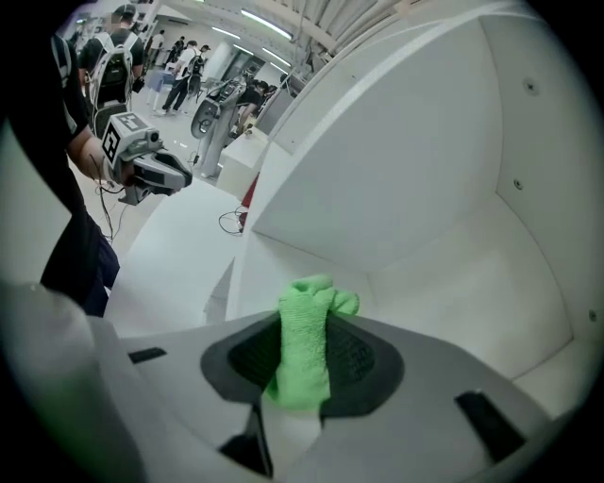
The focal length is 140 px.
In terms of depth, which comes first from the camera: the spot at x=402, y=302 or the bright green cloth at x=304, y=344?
The bright green cloth at x=304, y=344

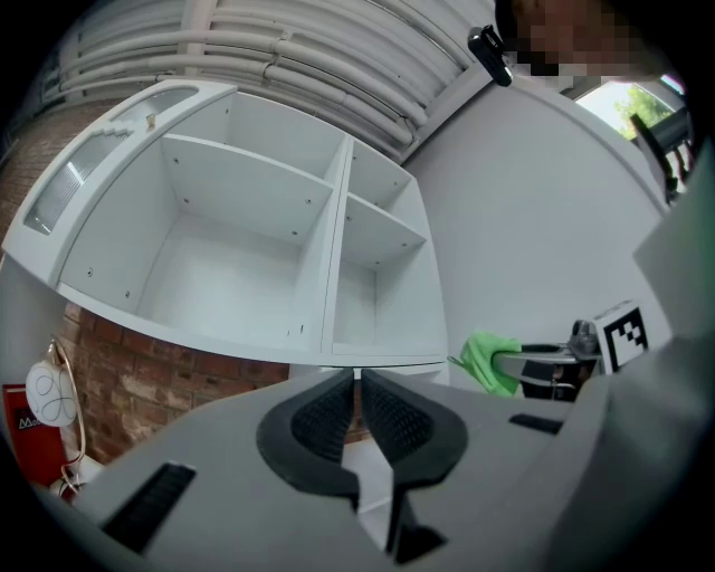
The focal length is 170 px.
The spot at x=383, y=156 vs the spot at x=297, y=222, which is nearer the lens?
The spot at x=297, y=222

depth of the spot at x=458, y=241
29.0 inches

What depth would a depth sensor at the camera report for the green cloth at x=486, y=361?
6.9 inches

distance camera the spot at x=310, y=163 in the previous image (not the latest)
3.8 inches

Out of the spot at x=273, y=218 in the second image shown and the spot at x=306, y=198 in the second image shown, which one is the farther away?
The spot at x=273, y=218 in the second image shown

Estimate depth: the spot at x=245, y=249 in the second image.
16.3 inches

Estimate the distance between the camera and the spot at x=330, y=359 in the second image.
8.3 inches

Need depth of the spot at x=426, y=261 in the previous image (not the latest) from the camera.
7.6 inches

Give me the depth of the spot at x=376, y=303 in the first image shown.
9.3 inches

